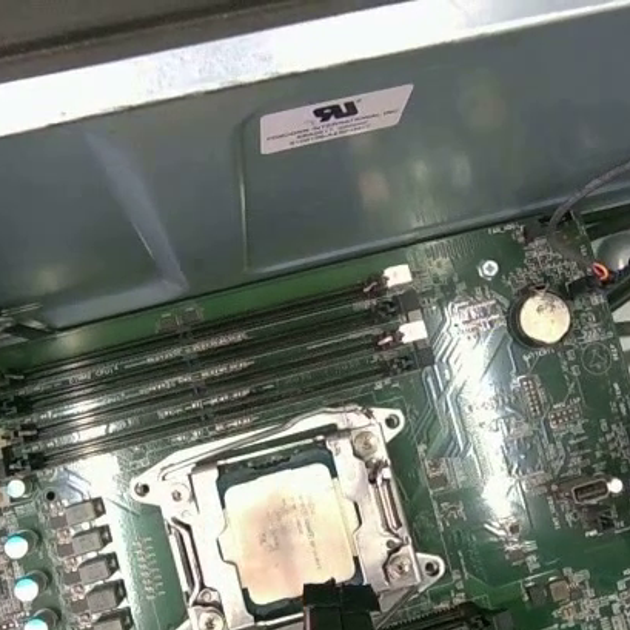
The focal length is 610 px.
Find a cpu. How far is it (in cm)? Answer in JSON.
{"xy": [276, 533], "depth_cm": 21.5}
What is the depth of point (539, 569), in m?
0.230
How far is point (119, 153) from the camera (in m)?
0.114
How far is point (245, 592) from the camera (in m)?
0.216
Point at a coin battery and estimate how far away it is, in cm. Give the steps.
Location: (538, 316)
Edge pixels: (509, 317), (572, 317)
Apparent span = 572 - 509 = 63 px
Real span ~ 2.4 cm
Depth = focal length * real span / apparent span = 610 * 2.4 / 63 = 23.2 cm
